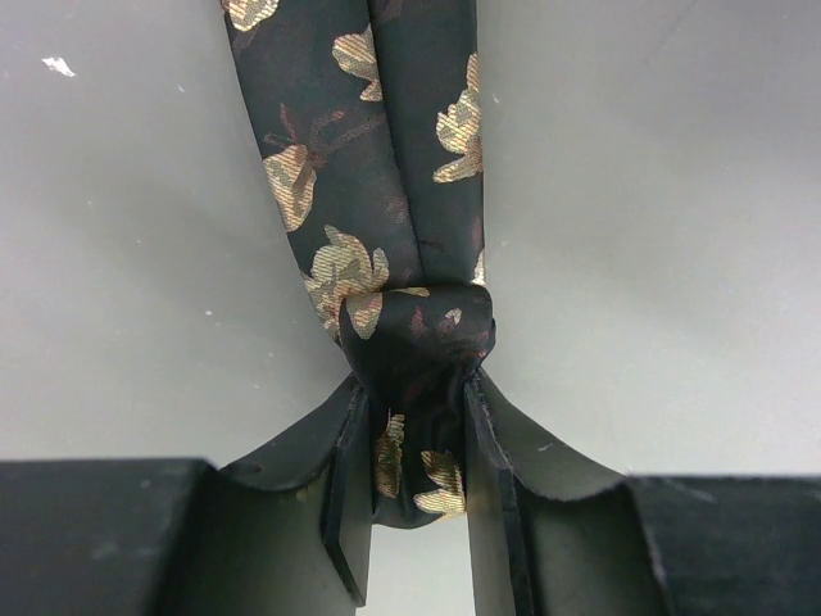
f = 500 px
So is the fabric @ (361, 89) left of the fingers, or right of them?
Left.

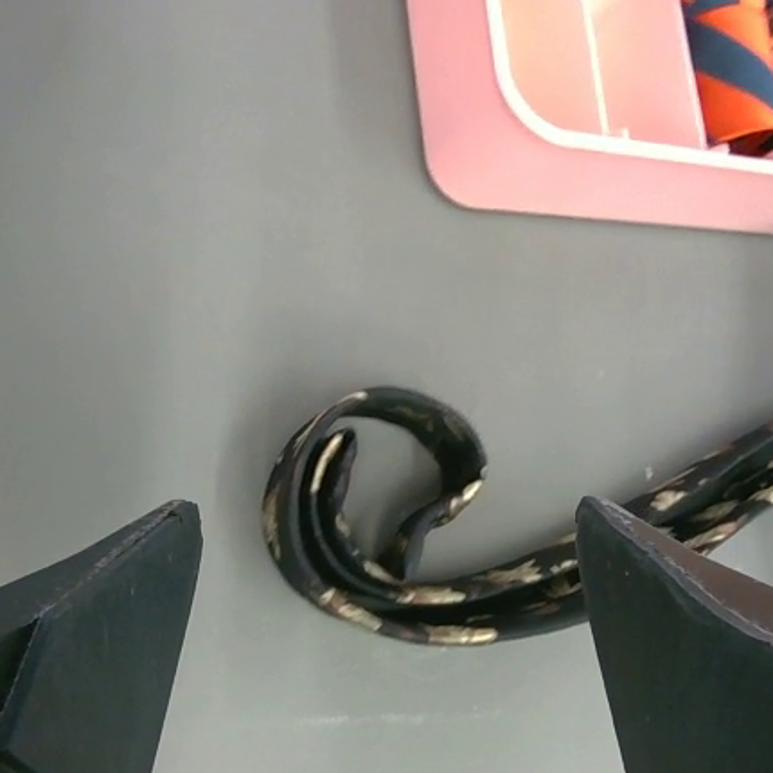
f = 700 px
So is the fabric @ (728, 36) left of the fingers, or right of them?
Right.

